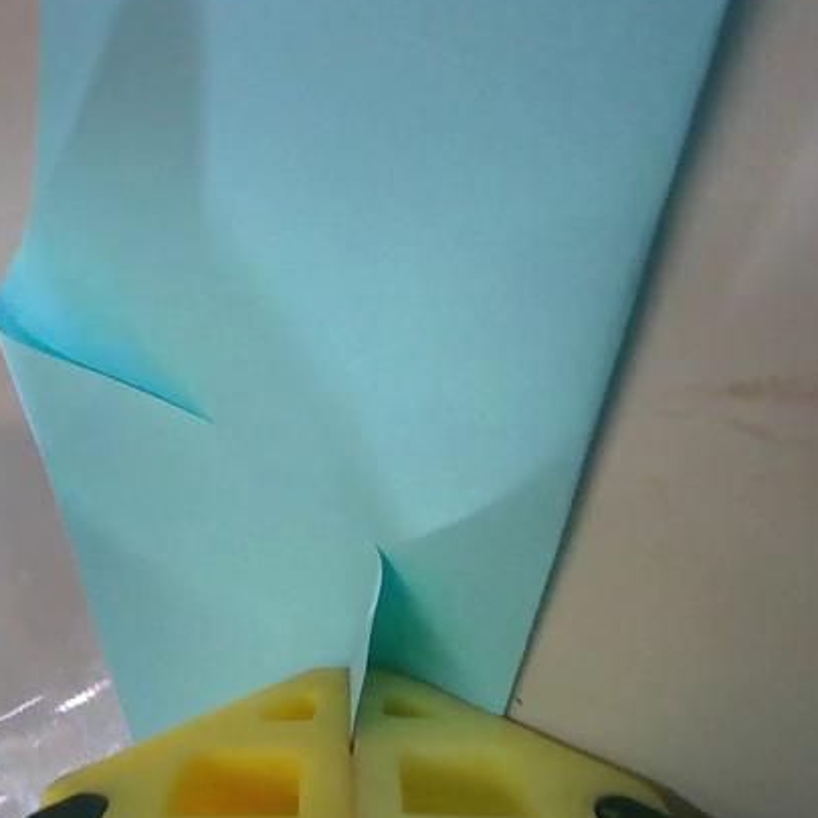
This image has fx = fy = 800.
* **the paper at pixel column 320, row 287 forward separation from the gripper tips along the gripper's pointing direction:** 1.0 centimetres
